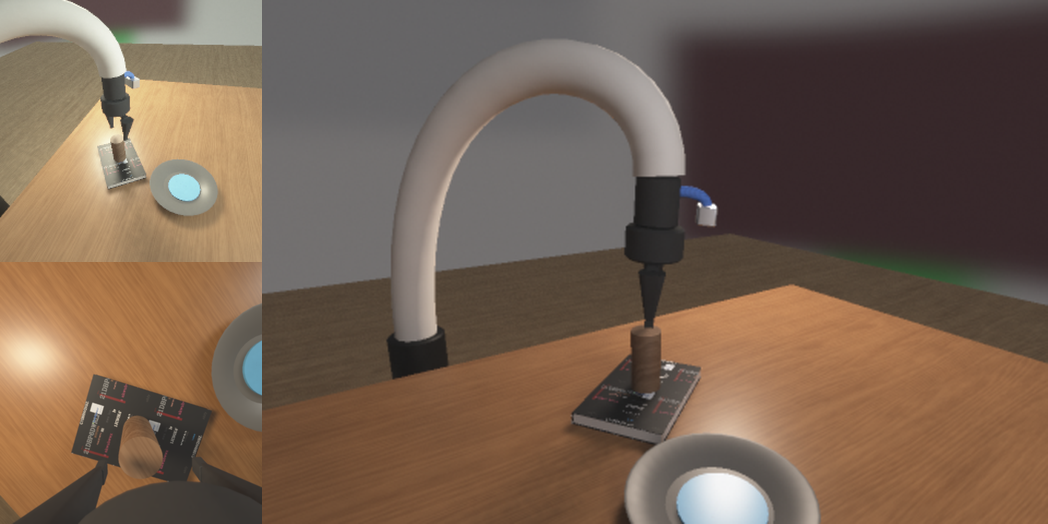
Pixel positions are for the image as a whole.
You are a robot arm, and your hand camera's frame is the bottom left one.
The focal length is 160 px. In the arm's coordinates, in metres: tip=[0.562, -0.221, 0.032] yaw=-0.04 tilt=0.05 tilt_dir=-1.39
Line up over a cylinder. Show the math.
Cylinder: at (139, 449)
Going straight down, the gripper lands at: (147, 452)
Error right in the picture ≈ -0.007 m
Error up in the picture ≈ 0.003 m
Picture right, in the arm's axes = (cos(yaw), sin(yaw)) = (cos(-0.04), sin(-0.04)) = (0.999, -0.040)
Picture up, in the arm's axes = (-sin(yaw), cos(yaw)) = (0.040, 0.999)
Move = error right * picture right + error up * picture up = -0.007 * (0.999, -0.040) + 0.003 * (0.040, 0.999) = (-0.007, 0.003) m
New position = tip + move = (0.562, -0.221) + (-0.007, 0.003) = (0.555, -0.218) m
Length of the move = sqrt((-0.007)^2 + 0.003^2) = 0.008 m
Lined up before the move (within 0.02 m)? 0.008 < 0.02, so yes
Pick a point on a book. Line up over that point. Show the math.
Book: at (160, 411)
Going straight down, the gripper lands at: (147, 452)
Error right in the picture ≈ 0.028 m
Error up in the picture ≈ 0.020 m
Picture right, in the arm's axes = (cos(yaw), sin(yaw)) = (cos(-0.04), sin(-0.04)) = (0.999, -0.040)
Picture up, in the arm's axes = (-sin(yaw), cos(yaw)) = (0.040, 0.999)
Move = error right * picture right + error up * picture up = 0.028 * (0.999, -0.040) + 0.020 * (0.040, 0.999) = (0.029, 0.019) m
New position = tip + move = (0.562, -0.221) + (0.029, 0.019) = (0.591, -0.202) m
Length of the move = sqrt(0.029^2 + 0.019^2) = 0.035 m
Lined up before the move (within 0.02 m)? 0.035 >= 0.02, so no
